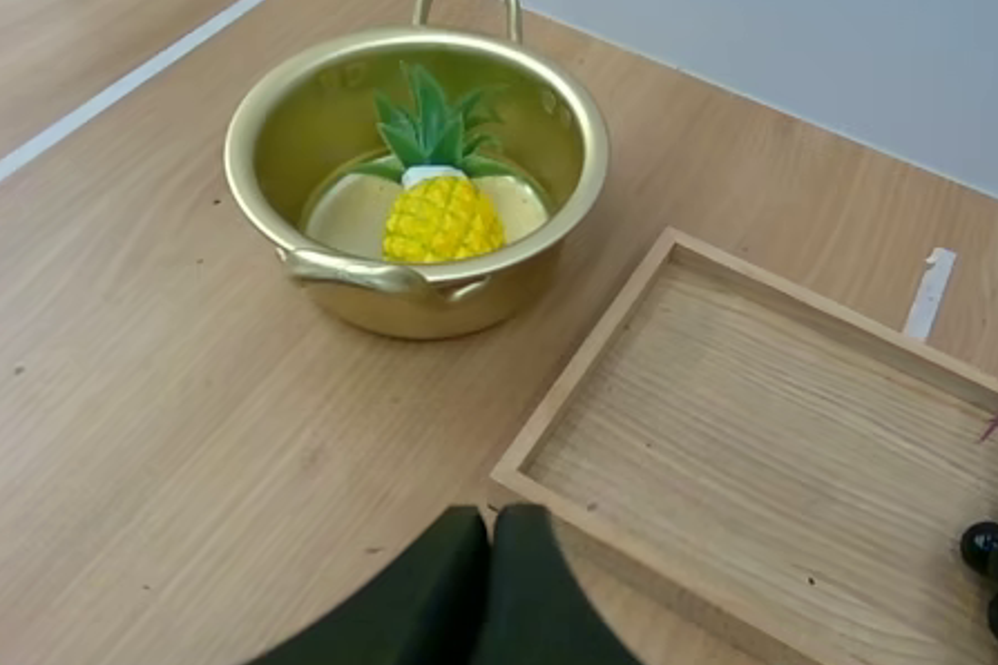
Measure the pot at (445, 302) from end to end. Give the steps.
Real size ≈ 16.0 cm
Opposite edges: (336, 41), (524, 307)
Size in the image = √((524 − 336)² + (307 − 41)²) = 326 px
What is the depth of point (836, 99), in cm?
50.8
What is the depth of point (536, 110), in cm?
43.0
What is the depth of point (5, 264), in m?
0.41
